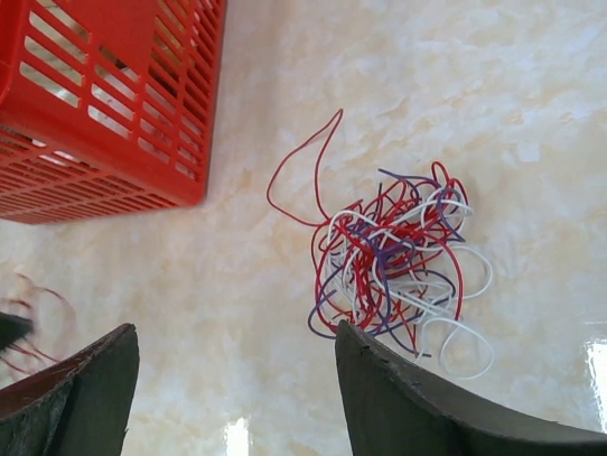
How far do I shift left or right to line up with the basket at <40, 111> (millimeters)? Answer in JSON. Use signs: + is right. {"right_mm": -110}
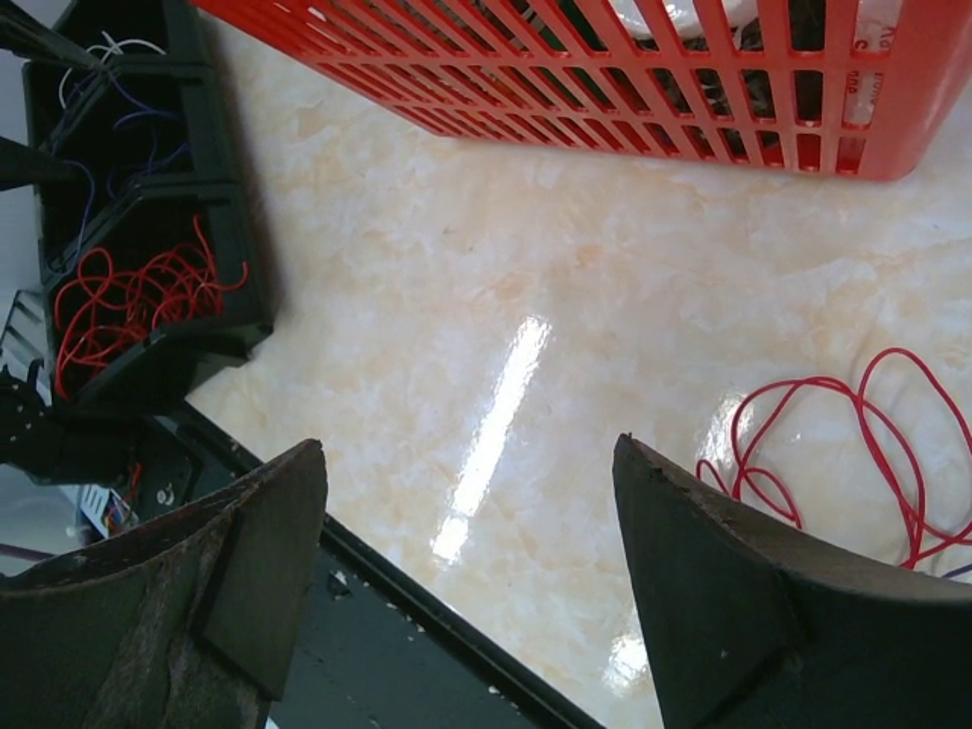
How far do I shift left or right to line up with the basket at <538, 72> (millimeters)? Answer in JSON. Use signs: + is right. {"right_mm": 24}
